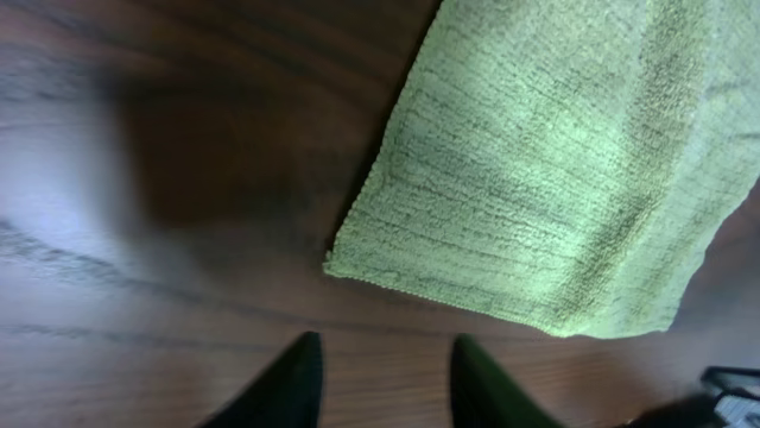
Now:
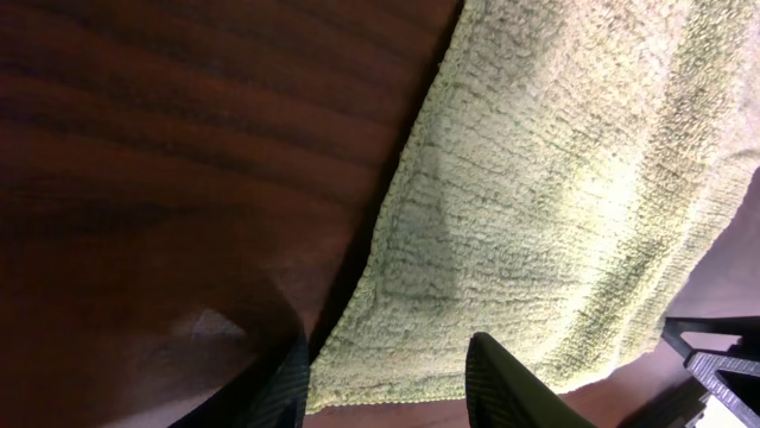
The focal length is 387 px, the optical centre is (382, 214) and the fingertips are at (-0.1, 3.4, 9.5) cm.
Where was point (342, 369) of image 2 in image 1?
[360, 241]
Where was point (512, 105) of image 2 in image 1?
[494, 47]
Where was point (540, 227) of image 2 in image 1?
[528, 161]
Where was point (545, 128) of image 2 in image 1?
[527, 74]
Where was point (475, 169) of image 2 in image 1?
[467, 98]
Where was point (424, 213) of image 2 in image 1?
[424, 125]
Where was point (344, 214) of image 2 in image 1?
[364, 118]
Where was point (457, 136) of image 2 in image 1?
[451, 67]
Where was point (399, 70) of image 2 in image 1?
[407, 15]
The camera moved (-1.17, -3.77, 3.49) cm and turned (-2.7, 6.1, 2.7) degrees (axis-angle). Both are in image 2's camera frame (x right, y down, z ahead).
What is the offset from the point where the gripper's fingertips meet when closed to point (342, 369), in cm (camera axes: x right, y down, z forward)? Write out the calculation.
Same point in image 1: (360, 241)
Lens distortion: small
With the camera's turn undone = (360, 241) rotated by (2.7, -6.1, -2.7) degrees = (319, 225)
Shift in y = 225 − 369 = -144 px
Pixels from centre = 225 − 214 = 11 px
Depth = (focal length × move down − pixels from centre × move ahead) ÷ shift = (387 × (-3.77) − 11 × 3.49) ÷ (-144) = (-1458.99 − 38.39) ÷ (-144) = -1497.38 ÷ (-144) = 10.4 cm
Right of the camera = (x − centre x) × depth ÷ focal length = (342 − 382) × 10.4 ÷ 387 = -1.1 cm
Down from the camera = (y − centre y) × depth ÷ focal length = (369 − 214) × 10.4 ÷ 387 = 4.2 cm
From the fingertips = (right, down, depth) − fingertips = (-1.1, 4.2, 10.4) − (-0.1, 3.4, 9.5) = (-1.0, 0.8, 0.9) cm
Would closing now pinch that exact spot? maybe
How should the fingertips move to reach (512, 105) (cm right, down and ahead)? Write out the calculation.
Same point in image 1: (494, 47)
Lens distortion: small
With the camera's turn undone = (494, 47) rotated by (2.7, -6.1, -2.7) degrees = (444, 25)
Shift in y = 25 − 105 = -80 px
Pixels from centre = 25 − 214 = -189 px
Depth = (focal length × move down − pixels from centre × move ahead) ÷ shift = (387 × (-3.77) − (-189) × 3.49) ÷ (-80) = (-1458.99 − (-659.61)) ÷ (-80) = -799.38 ÷ (-80) = 10.0 cm
Right of the camera = (x − centre x) × depth ÷ focal length = (512 − 382) × 10.0 ÷ 387 = 3.4 cm
Down from the camera = (y − centre y) × depth ÷ focal length = (105 − 214) × 10.0 ÷ 387 = -2.8 cm
From the fingertips = (right, down, depth) − fingertips = (3.4, -2.8, 10.0) − (-0.1, 3.4, 9.5) = (3.5, -6.2, 0.5) cm
Would closing now pinch that exact spot? no
